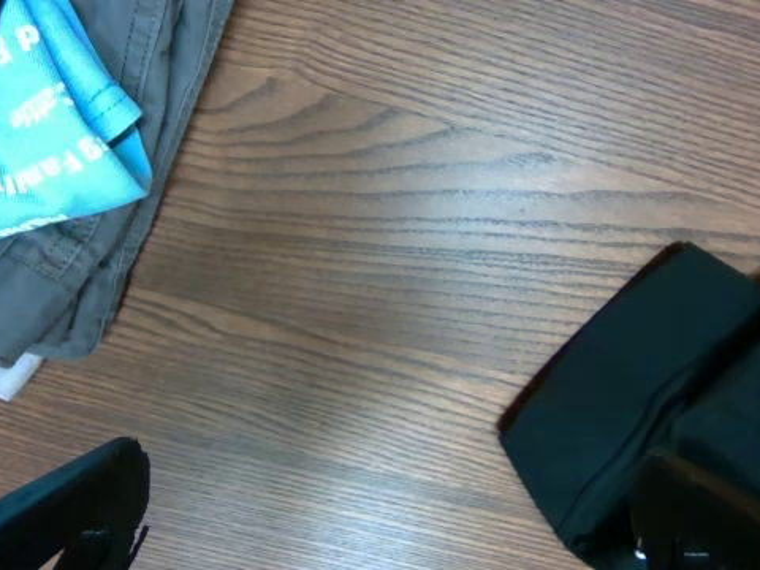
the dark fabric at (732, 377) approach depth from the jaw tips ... 14.8 centimetres.
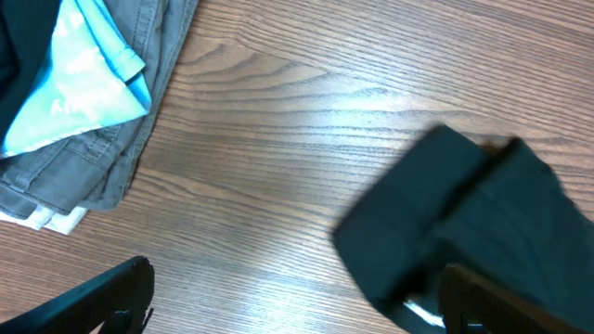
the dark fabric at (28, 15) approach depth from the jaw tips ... 11.3 centimetres.
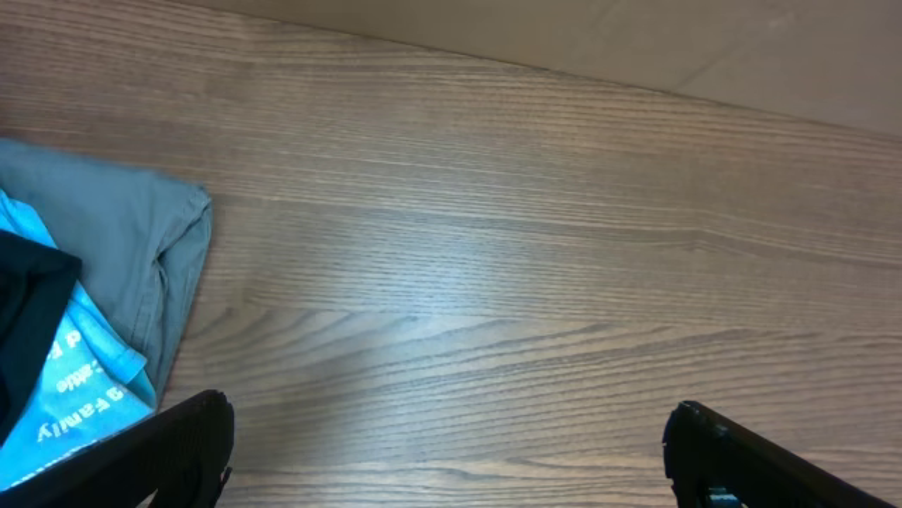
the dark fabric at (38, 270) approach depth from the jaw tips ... 13.7 centimetres.
